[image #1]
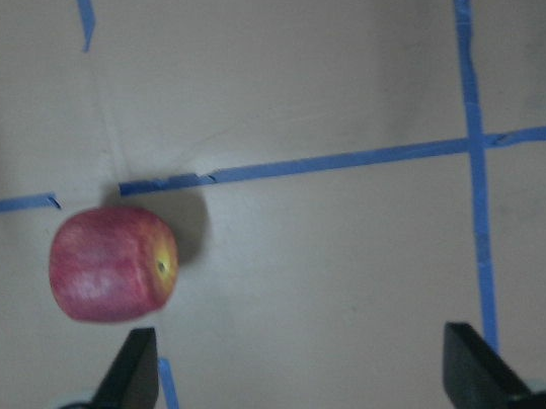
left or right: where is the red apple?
Left
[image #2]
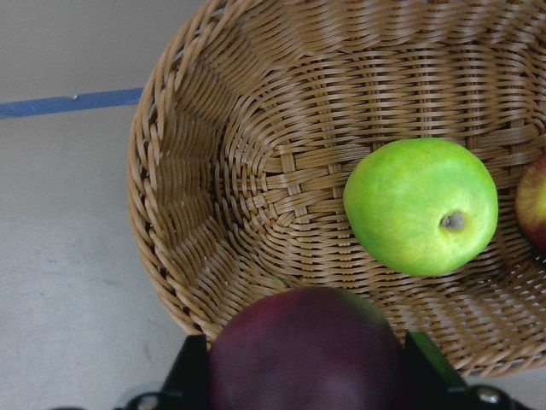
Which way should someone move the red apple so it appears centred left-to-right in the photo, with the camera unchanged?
Left
